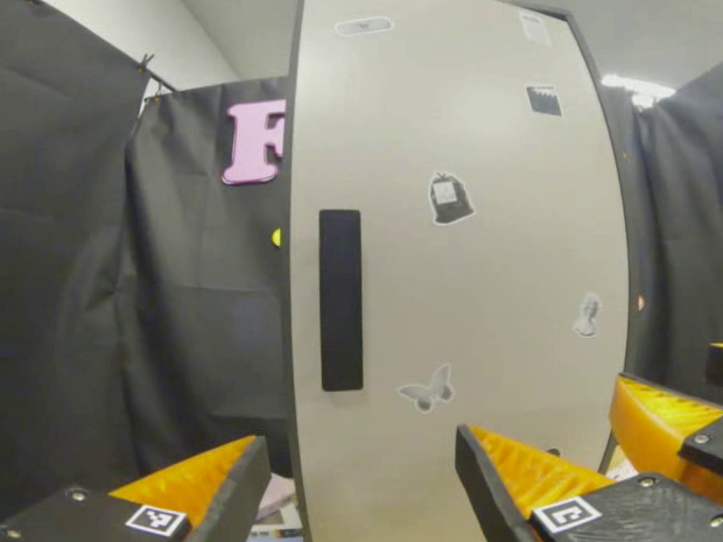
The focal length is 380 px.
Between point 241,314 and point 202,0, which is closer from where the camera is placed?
point 241,314

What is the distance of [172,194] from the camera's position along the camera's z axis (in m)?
1.011

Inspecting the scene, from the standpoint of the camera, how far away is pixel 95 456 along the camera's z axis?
2.272ft

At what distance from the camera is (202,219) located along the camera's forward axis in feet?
3.299

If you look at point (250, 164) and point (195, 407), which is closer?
point (195, 407)

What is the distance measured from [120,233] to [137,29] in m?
1.383

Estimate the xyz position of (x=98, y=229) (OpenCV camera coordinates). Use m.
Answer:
(-0.770, -0.123, 0.889)

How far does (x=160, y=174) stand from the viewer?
1.017 metres

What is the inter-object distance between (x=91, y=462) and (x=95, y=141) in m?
1.060

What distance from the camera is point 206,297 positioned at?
0.950 metres

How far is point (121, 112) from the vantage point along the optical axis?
962mm

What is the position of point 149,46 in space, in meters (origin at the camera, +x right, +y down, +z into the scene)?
(-1.137, -1.339, 1.400)

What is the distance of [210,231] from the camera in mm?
999

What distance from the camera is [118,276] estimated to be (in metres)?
0.927

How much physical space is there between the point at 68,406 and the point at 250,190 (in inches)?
34.56

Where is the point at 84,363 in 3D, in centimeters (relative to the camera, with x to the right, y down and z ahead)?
(-73.1, 30.0, 76.6)

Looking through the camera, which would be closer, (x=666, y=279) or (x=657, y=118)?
(x=666, y=279)

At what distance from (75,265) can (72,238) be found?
0.274ft

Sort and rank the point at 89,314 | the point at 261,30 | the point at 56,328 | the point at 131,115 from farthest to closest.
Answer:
the point at 261,30, the point at 131,115, the point at 89,314, the point at 56,328

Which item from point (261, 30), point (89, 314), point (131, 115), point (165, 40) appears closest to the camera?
point (89, 314)

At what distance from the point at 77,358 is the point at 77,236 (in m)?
0.380

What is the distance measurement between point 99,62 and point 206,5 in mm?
1543

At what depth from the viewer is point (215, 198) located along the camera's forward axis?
1.026m
